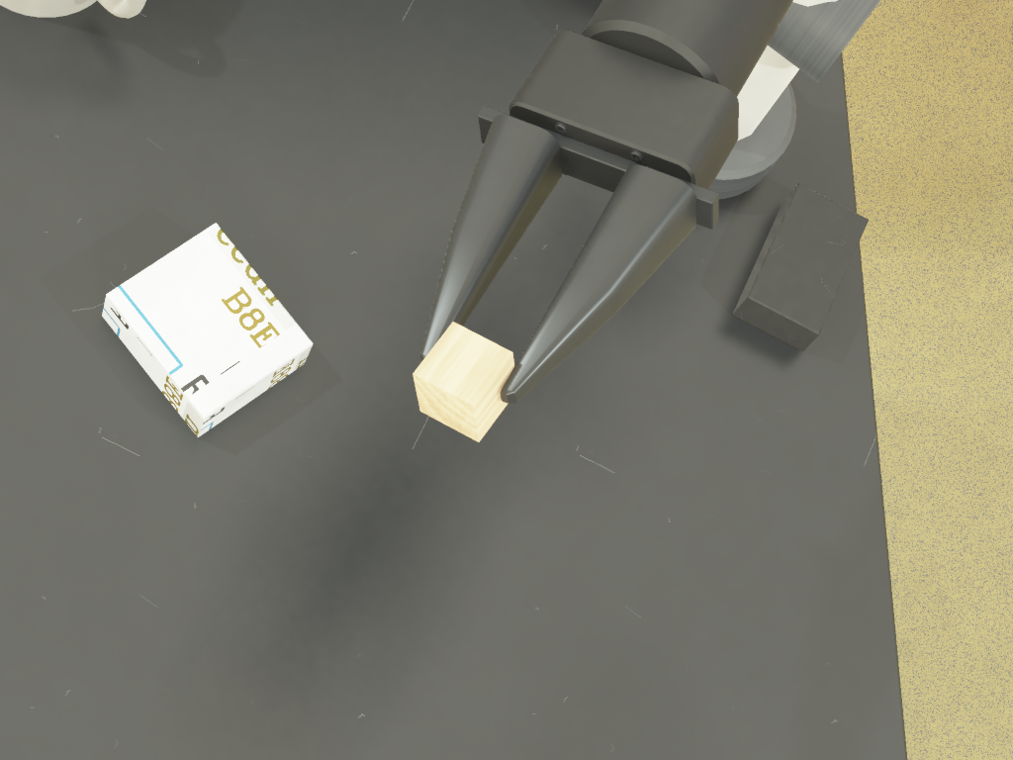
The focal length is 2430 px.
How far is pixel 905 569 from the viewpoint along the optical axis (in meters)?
2.280

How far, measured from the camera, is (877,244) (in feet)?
7.847

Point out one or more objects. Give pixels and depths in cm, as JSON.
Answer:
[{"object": "box", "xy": [206, 329], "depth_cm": 123.5}]

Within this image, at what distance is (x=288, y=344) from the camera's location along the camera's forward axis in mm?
1243

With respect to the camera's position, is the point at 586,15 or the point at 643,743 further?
the point at 586,15

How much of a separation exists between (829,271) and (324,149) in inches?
11.16

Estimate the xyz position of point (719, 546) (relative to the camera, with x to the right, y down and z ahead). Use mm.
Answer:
(113, 89, 1294)

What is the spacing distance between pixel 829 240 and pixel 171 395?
372mm

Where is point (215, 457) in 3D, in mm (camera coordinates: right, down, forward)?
(-149, 40, 1247)

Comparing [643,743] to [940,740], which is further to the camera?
[940,740]

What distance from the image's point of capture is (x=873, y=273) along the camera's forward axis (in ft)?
7.806

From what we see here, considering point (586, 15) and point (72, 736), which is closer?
point (72, 736)

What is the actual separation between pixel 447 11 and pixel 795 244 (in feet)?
0.772

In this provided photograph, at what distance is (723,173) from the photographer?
1.333m

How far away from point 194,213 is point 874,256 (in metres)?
1.217

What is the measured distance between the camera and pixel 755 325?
134.0cm

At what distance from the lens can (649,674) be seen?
1260 mm

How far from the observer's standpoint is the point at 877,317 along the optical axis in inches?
93.08
